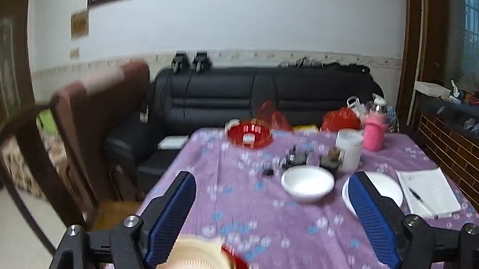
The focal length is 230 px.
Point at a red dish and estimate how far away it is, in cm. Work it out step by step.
Position in the image: (251, 133)
Edges: (227, 134), (271, 134)
Span in pixels = 271 − 227 = 44 px
True span ≈ 16.3 cm
Depth = focal length × true span ÷ span in pixels = 230 × 16.3 ÷ 44 = 85.2 cm
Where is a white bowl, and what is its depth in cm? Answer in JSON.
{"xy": [306, 183], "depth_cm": 58.6}
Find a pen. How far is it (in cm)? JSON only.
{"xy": [411, 190], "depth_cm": 53.3}
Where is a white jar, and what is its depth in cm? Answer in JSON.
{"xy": [349, 140], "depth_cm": 63.9}
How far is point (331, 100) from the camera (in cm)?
172.4
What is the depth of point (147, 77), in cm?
176.7
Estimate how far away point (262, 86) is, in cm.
166.6
